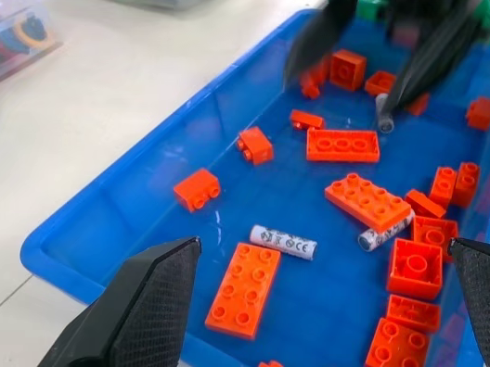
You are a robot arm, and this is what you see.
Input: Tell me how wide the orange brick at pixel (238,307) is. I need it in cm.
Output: 2.8 centimeters
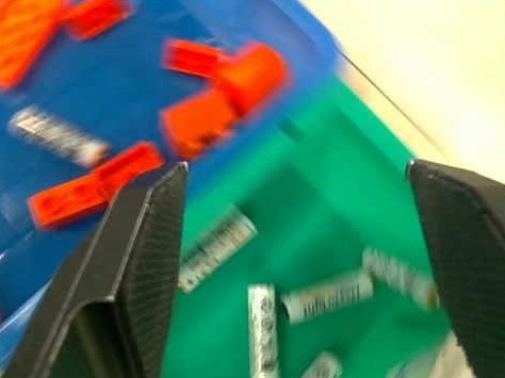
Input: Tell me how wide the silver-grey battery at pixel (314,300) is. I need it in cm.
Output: 1.3 centimeters
